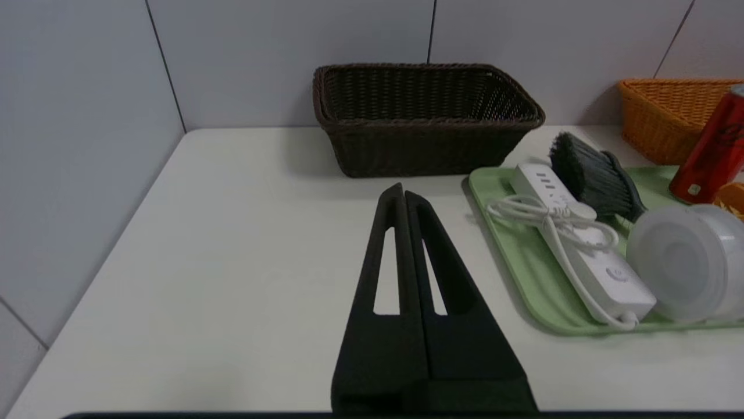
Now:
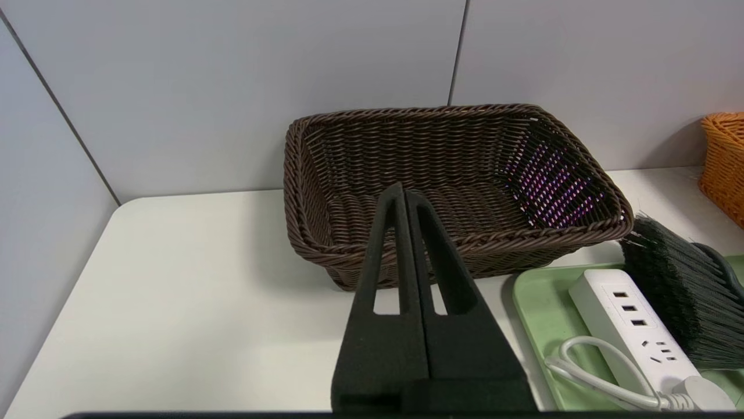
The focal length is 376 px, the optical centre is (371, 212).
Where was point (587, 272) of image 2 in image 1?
[520, 164]
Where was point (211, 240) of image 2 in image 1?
[255, 151]
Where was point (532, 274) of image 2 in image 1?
[484, 172]
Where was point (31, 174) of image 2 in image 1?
[145, 86]
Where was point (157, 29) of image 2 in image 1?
out of view
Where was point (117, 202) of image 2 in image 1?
[185, 130]
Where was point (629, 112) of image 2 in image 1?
[563, 74]
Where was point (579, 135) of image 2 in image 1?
[527, 92]
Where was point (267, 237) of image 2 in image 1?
[295, 151]
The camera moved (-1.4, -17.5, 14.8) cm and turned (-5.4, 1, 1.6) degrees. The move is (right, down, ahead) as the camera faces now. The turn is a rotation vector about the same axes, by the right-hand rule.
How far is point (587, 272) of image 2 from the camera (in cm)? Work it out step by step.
In image 1: (520, 164)
Lens distortion: small
Without the rotation = (520, 164) rotated by (5.4, -1, -1.6) degrees = (513, 124)
Shift in y = 124 − 272 = -148 px
Pixels from centre = 124 − 212 = -88 px
Depth = (focal length × move down − pixels from centre × move ahead) / shift = (376 × (-17.5) − (-88) × 14.8) / (-148) = (-6580 − (-1302.4)) / (-148) = -5277.6 / (-148) = 35.7 cm
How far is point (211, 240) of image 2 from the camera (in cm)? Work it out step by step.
In image 1: (255, 151)
Lens distortion: small
Without the rotation = (255, 151) rotated by (5.4, -1, -1.6) degrees = (243, 117)
Shift in y = 117 − 240 = -123 px
Pixels from centre = 117 − 212 = -95 px
Depth = (focal length × move down − pixels from centre × move ahead) / shift = (376 × (-17.5) − (-95) × 14.8) / (-123) = (-6580 − (-1406)) / (-123) = -5174 / (-123) = 42.1 cm
